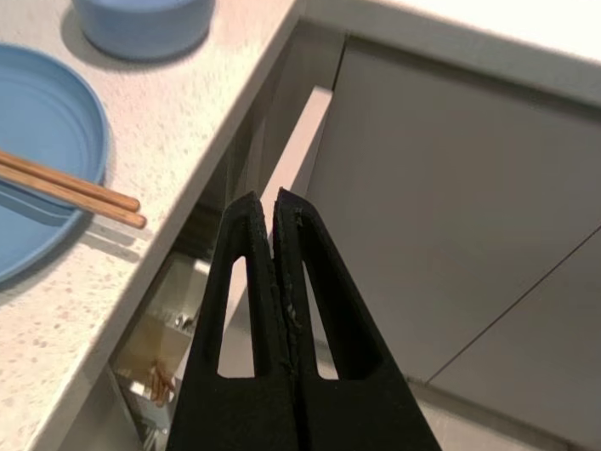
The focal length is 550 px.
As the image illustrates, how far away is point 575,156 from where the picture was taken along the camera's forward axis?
602mm

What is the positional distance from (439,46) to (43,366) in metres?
0.426

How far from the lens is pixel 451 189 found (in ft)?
2.226

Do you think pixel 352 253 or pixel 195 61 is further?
pixel 352 253

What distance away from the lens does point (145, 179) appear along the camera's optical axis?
0.364 metres

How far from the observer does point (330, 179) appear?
2.346ft

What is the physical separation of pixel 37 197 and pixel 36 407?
0.436 ft

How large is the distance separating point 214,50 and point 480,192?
1.210 feet

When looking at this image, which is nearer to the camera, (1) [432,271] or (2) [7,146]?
(2) [7,146]

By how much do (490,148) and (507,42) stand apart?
0.450 ft

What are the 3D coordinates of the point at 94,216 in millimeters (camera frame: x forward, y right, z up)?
(340, -133, 6)

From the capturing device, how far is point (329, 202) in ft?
2.468

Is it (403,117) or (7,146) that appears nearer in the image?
(7,146)

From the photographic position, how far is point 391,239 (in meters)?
0.784

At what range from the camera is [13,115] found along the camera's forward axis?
36.3 centimetres

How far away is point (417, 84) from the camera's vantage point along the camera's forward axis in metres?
0.574

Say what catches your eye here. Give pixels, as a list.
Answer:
- pull-out dish rack (161,344)

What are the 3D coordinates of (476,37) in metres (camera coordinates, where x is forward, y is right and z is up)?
(0.508, 0.149, 0.163)
